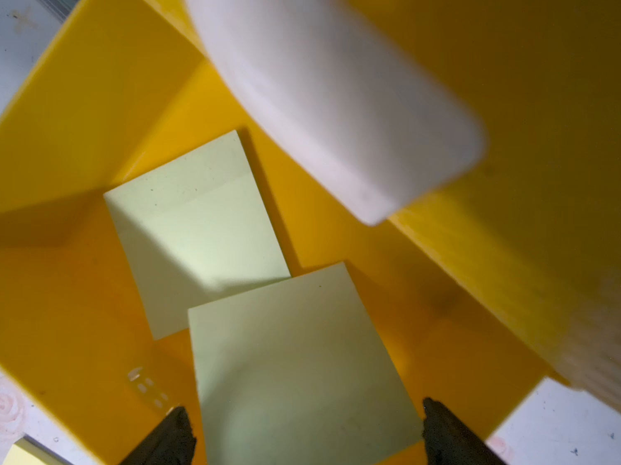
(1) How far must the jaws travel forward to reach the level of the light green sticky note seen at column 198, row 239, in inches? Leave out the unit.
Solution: 3.3
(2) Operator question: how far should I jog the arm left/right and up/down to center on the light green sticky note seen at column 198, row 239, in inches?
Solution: left: 2.5 / up: 1.0
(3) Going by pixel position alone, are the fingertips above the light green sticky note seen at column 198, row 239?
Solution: no
